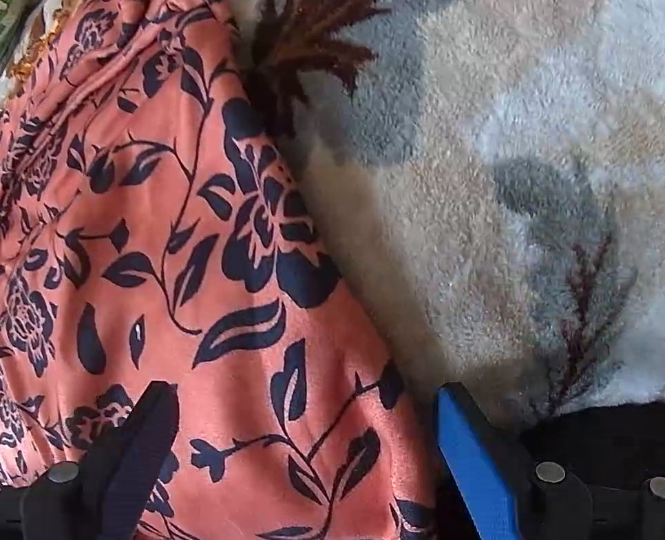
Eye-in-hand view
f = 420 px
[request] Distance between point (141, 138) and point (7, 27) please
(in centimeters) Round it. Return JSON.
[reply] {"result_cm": 55}
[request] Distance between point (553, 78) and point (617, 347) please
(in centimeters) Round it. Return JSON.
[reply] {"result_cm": 8}
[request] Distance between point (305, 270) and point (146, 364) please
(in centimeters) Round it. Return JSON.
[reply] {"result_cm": 9}
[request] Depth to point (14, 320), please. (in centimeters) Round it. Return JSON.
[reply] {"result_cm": 23}
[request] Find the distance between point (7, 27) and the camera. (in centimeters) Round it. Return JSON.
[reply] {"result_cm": 40}
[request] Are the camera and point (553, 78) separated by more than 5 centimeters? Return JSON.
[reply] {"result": true}
